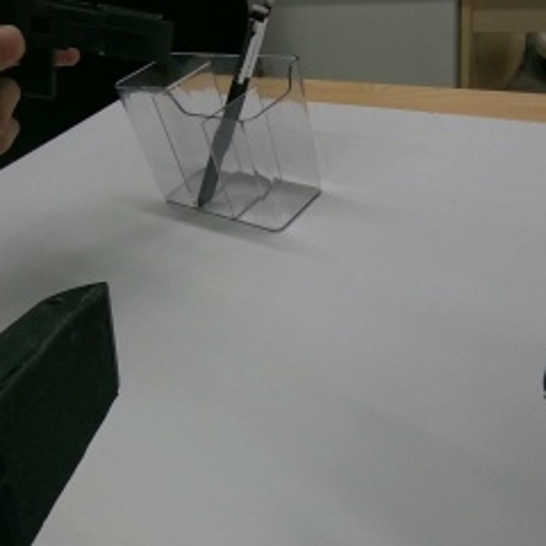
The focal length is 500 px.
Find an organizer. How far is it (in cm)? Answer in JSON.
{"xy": [249, 135], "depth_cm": 29.9}
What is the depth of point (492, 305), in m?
0.261
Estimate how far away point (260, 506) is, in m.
0.206
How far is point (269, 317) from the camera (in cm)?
28.8
